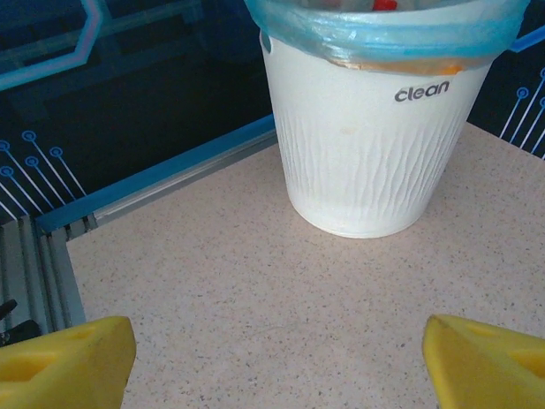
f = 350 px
- depth from camera for the blue liner at (386,34)
(in millimetres)
- 260 millimetres
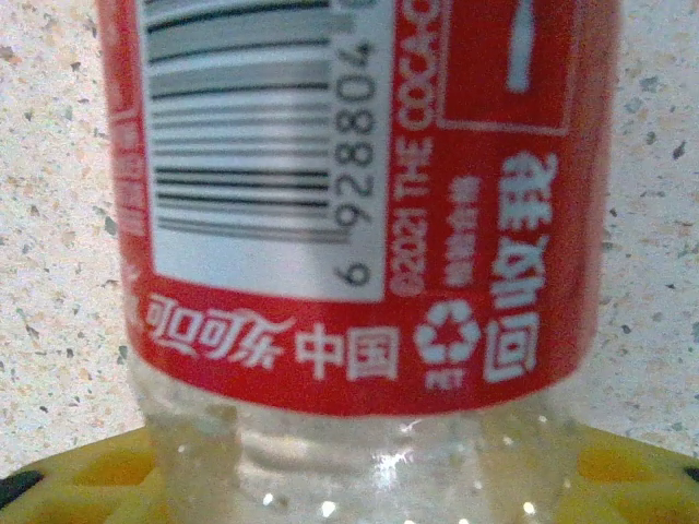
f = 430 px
- depth from camera for the surface at (600,217)
(in millimetres)
- 84 millimetres
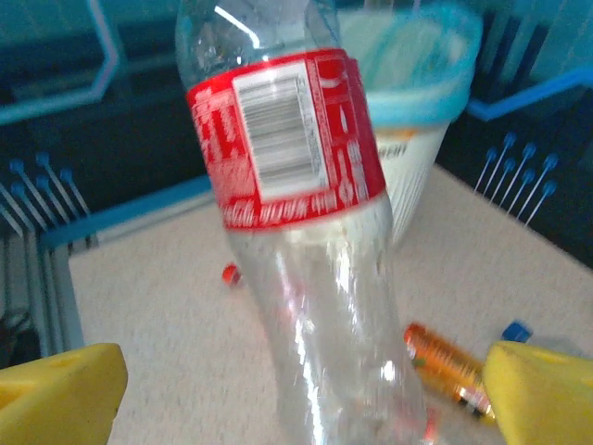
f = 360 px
- depth from camera for the red label at (287,139)
(in millimetres)
- 104 millimetres
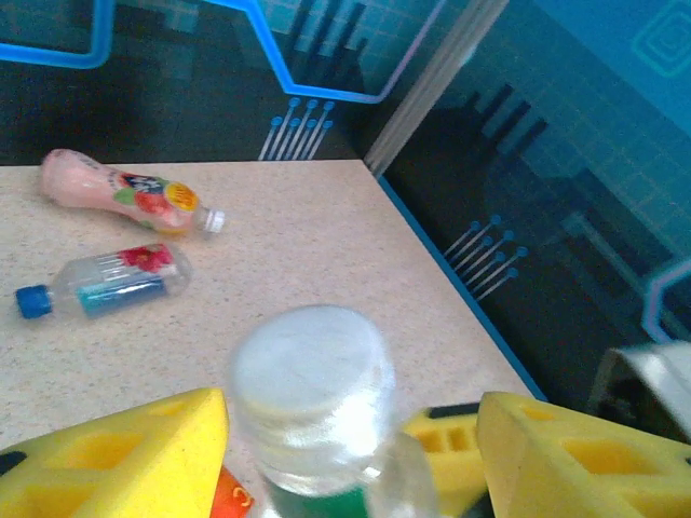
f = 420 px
- depth from camera for the pink bottle at (120,191)
(in millimetres)
- 495 millimetres
